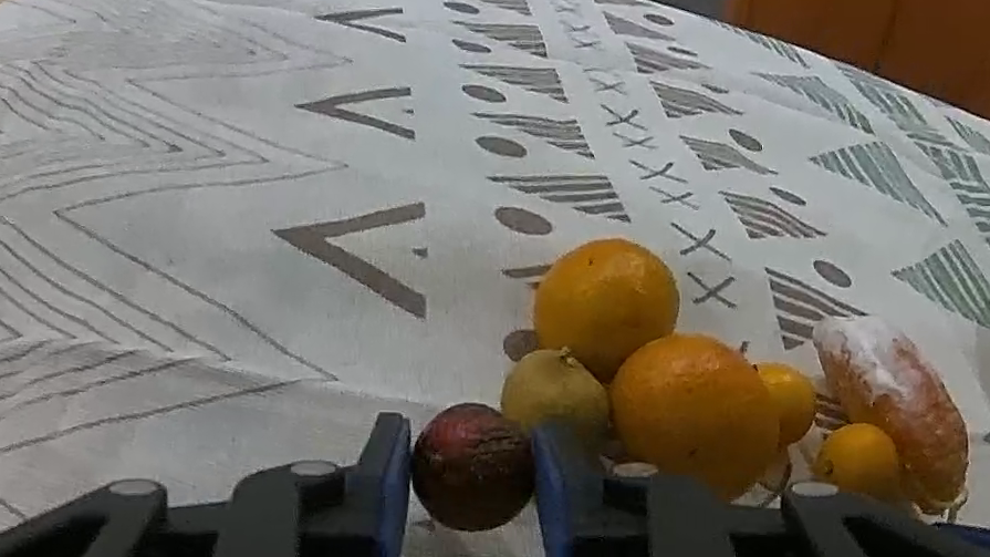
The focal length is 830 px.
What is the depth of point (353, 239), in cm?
23.1
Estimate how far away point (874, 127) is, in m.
0.425
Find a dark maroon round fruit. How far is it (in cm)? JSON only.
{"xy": [470, 460], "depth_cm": 13.5}
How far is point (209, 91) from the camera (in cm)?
28.3
